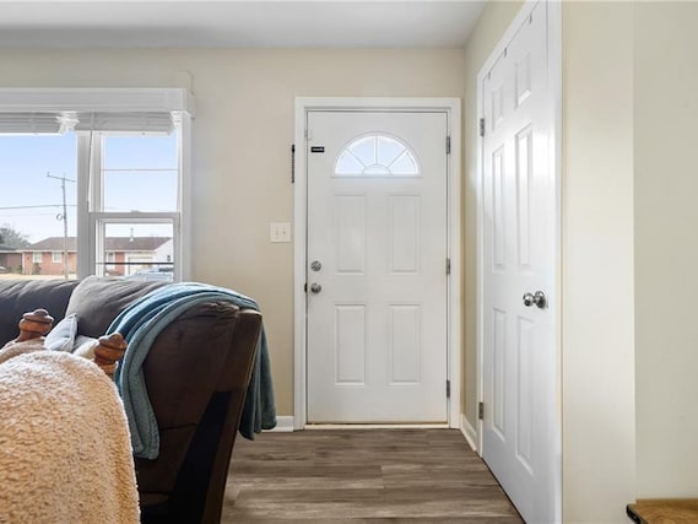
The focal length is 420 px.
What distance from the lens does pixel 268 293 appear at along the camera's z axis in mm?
2691

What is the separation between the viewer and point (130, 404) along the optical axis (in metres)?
1.05

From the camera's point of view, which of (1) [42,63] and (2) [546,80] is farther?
(1) [42,63]

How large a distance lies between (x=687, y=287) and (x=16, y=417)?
4.32ft

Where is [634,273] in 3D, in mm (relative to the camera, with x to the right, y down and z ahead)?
(719, 28, 1057)

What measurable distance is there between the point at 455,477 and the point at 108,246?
245cm

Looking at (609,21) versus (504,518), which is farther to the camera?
(504,518)

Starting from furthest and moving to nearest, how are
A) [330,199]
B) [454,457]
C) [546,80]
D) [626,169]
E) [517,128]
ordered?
[330,199] > [454,457] > [517,128] > [546,80] > [626,169]

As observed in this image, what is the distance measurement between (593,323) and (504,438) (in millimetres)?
929

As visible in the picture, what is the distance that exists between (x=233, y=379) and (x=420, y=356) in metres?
1.74

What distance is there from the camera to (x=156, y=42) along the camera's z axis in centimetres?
264

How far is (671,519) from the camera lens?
3.14 feet

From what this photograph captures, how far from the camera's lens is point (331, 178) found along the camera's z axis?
2.69 meters

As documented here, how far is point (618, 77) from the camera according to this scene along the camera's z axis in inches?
43.7

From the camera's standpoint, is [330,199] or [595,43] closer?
[595,43]

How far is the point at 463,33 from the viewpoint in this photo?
2.51 metres

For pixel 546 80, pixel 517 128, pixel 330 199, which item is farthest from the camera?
pixel 330 199

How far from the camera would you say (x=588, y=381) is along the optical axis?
1.27m

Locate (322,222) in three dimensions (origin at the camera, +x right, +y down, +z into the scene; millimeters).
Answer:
(-170, -248, 2678)

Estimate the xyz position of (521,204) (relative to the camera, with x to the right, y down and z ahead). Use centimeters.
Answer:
(72, -24, 175)

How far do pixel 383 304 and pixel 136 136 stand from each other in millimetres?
1901

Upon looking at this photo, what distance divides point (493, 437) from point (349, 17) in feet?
7.69

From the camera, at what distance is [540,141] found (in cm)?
155
